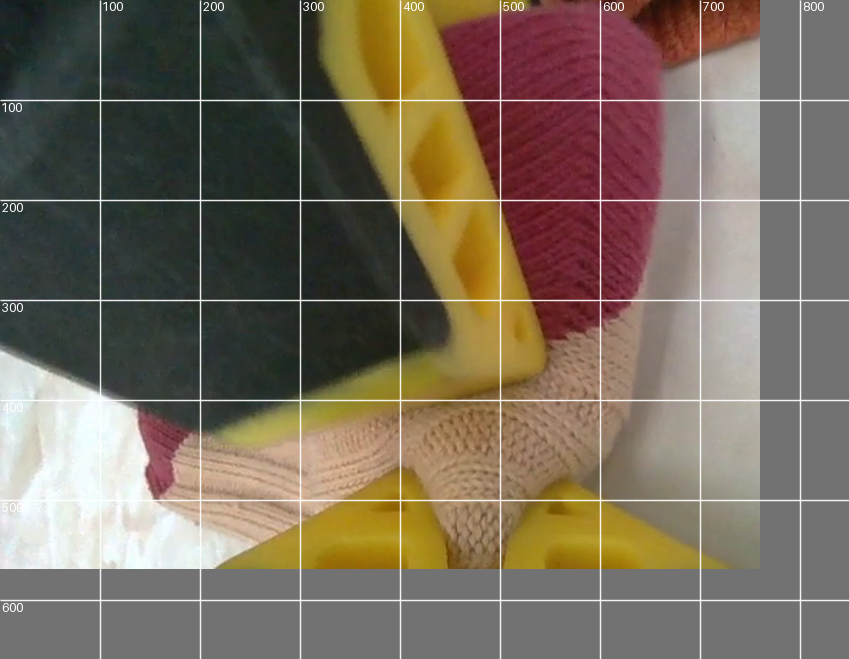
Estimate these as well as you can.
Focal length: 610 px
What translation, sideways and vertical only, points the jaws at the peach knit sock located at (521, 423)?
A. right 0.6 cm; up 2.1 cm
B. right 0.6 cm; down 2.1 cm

A

